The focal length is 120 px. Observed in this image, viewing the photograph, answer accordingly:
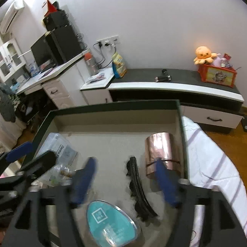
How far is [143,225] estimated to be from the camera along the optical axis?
0.108 meters

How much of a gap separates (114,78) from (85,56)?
0.401m

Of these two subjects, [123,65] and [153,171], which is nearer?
[153,171]

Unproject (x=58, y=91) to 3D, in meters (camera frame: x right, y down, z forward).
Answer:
(-0.594, -0.302, 0.928)

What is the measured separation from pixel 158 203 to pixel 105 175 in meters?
0.091

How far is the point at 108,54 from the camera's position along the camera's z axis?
106.1cm

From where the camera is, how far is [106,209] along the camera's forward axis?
10.7 cm

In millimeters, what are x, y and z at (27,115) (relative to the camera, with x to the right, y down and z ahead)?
(-1375, -146, 1268)

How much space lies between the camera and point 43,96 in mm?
1484

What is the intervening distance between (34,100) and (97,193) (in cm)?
181.1

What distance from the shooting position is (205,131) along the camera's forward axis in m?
0.899

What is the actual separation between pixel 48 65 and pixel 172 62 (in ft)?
5.009

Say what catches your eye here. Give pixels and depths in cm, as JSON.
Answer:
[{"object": "black hair clip", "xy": [139, 187], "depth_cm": 13.4}, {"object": "copper cup", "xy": [162, 152], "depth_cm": 13.1}]

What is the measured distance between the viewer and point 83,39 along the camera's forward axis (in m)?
0.977

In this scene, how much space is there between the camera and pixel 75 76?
0.990 m

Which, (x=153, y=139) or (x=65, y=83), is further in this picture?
(x=65, y=83)

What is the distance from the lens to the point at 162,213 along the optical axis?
4.47 inches

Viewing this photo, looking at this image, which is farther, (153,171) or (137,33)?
(137,33)
